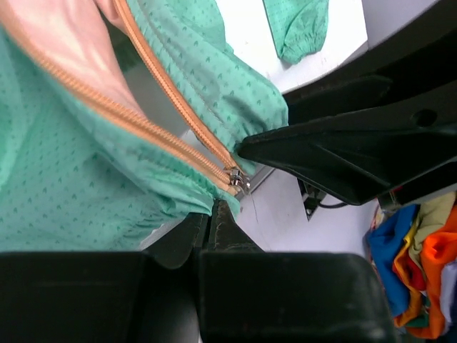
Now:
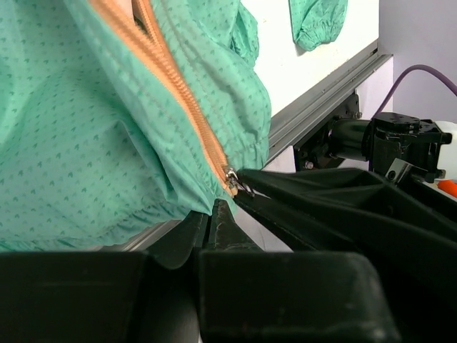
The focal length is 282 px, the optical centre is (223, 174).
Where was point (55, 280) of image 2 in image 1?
on the gripper
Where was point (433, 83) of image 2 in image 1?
hidden
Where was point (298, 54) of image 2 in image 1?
[285, 69]
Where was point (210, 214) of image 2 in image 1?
on the gripper
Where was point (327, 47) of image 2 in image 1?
[313, 57]
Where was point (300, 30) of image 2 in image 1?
[284, 45]
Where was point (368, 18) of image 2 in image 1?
[354, 23]
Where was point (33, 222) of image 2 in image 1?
hidden
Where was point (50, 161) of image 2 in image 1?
[49, 203]
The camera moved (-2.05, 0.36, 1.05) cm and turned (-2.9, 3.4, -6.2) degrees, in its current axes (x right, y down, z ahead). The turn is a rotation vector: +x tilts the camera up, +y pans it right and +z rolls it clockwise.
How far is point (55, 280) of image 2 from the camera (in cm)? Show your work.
Match in image 1: it moves with the camera, so can't triangulate
Estimated depth ≈ 3.2 cm
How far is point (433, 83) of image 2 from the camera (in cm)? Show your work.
Match in image 1: hidden, so can't triangulate
Estimated depth ≈ 56.0 cm
